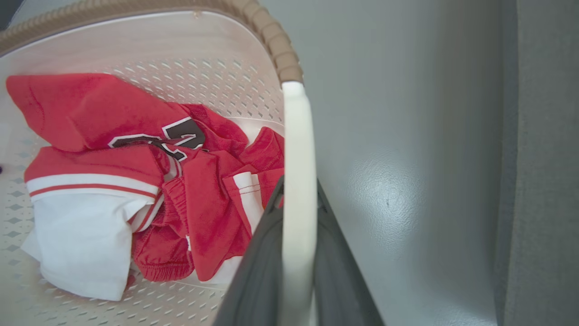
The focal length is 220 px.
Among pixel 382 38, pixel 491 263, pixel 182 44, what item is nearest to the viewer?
pixel 182 44

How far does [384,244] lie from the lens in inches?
8.34

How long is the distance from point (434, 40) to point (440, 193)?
15.8 cm

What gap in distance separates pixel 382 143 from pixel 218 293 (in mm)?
225

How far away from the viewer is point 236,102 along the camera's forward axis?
0.211 m

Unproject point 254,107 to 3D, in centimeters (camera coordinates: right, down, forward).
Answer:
(-3.4, -5.3, 21.5)

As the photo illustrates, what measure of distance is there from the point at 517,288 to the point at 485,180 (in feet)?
0.300

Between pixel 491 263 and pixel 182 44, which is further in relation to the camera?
pixel 491 263

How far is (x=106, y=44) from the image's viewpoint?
0.146m

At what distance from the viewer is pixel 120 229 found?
0.193 m

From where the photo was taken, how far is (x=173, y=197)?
194 mm

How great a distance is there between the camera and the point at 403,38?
9.28 inches

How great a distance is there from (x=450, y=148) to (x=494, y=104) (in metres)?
0.059

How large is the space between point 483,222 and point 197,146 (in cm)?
27.6

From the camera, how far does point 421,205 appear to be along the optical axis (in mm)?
209

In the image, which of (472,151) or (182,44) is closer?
(182,44)

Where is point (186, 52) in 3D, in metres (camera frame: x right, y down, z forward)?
(-0.073, -0.078, 0.155)

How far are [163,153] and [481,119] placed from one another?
0.307 m

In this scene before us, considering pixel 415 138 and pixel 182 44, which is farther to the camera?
pixel 415 138

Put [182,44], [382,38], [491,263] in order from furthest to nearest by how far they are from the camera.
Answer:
[382,38], [491,263], [182,44]

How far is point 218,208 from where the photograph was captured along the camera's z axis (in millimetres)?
200

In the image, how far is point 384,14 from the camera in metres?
0.245

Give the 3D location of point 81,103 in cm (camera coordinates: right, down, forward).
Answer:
(-17.3, -4.8, 17.7)
